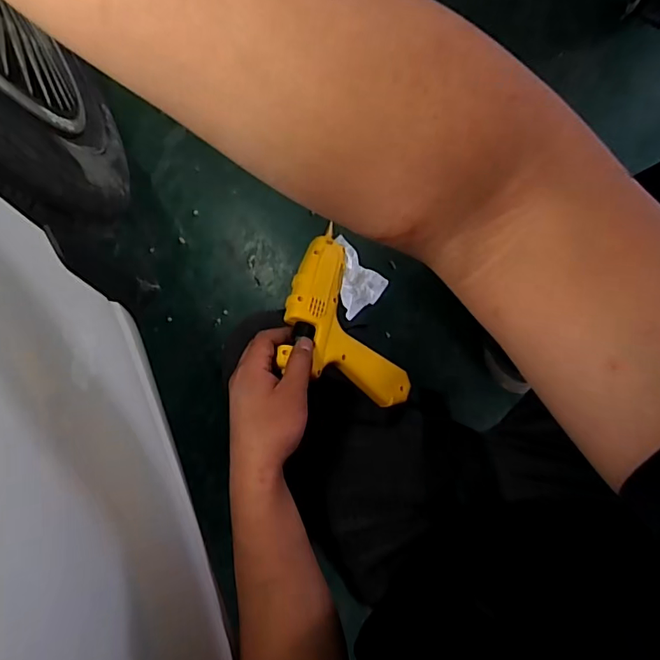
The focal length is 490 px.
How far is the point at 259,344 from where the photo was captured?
47.1 cm

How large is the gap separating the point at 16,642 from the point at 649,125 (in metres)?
1.000

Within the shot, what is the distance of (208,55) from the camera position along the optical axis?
176 mm

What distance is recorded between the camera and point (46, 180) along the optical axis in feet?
1.444

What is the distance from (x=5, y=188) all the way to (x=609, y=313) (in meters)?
0.452

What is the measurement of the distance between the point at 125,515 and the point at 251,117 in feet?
0.860

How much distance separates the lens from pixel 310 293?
50.2 cm

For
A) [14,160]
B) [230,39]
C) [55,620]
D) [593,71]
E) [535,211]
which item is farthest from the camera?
[593,71]

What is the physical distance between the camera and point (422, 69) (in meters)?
0.177

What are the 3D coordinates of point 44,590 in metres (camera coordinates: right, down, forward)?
(-0.150, 0.137, 0.256)

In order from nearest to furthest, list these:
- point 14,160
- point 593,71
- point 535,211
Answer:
1. point 535,211
2. point 14,160
3. point 593,71

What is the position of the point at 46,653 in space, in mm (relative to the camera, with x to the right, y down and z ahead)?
(-143, 164, 247)

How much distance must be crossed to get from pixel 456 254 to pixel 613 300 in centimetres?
6.7

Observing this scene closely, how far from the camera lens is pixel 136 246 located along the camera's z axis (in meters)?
0.816

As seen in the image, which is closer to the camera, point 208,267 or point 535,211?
point 535,211

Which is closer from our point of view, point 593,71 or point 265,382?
point 265,382

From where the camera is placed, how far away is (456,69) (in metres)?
0.179

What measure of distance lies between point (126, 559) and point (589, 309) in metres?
0.299

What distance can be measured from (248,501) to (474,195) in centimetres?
33.1

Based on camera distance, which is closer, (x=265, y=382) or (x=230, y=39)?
(x=230, y=39)

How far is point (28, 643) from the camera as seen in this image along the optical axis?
0.243 metres

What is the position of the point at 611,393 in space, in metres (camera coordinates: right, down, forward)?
(0.097, 0.022, 0.168)

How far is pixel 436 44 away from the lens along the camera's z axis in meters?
0.178
